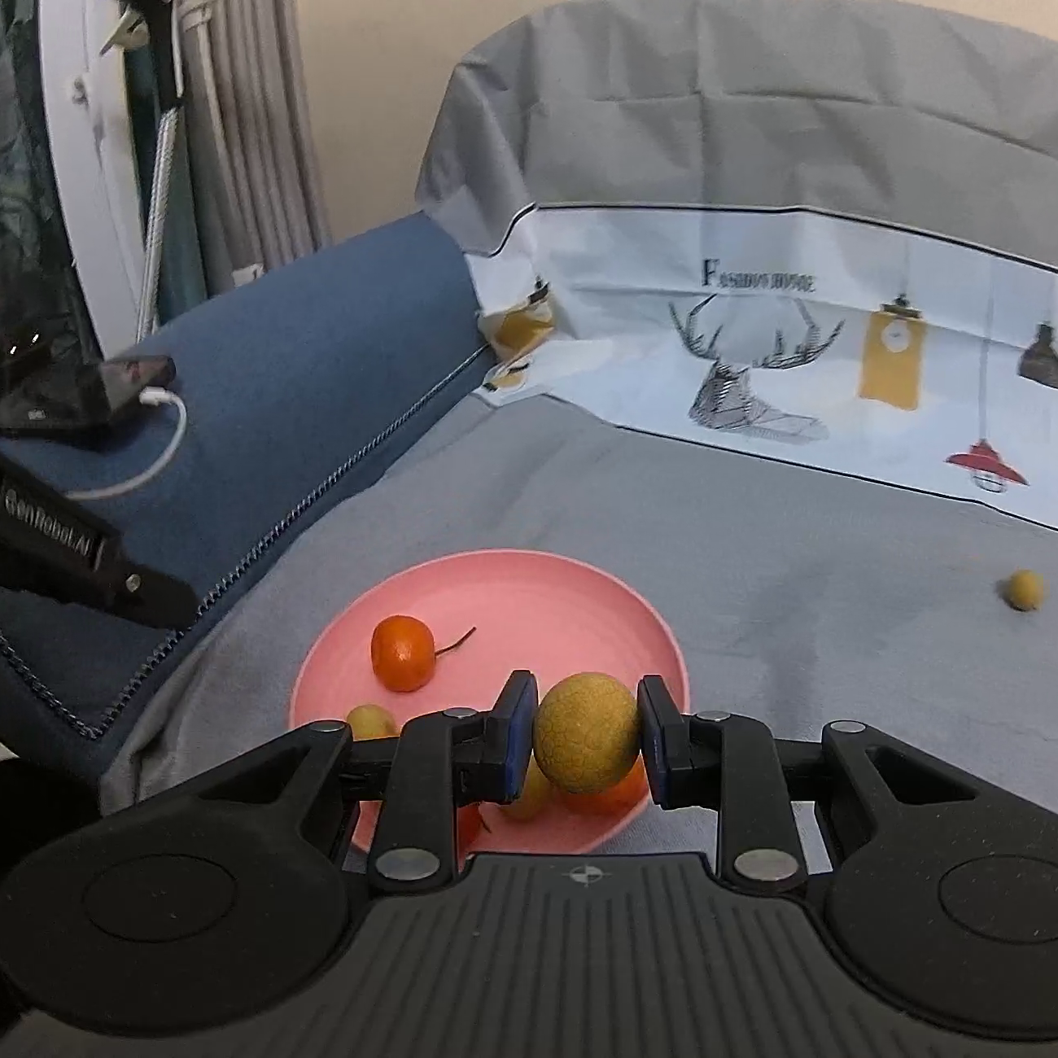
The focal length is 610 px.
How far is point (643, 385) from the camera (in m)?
0.566
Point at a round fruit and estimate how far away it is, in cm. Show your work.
Pixel: (401, 640)
Edges: (403, 615), (403, 692)
Size in the image = 692 - 615 = 77 px
Physical size: about 4.0 cm
Distance from the camera = focal length * physical size / size in the image = 610 * 4.0 / 77 = 31.7 cm
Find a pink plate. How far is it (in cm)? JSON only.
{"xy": [551, 615], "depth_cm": 34.7}
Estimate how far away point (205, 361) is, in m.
0.330
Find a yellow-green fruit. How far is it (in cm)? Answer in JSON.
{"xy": [587, 718], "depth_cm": 12.3}
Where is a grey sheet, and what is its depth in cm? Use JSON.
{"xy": [813, 596], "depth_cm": 36.3}
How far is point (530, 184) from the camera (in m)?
0.563
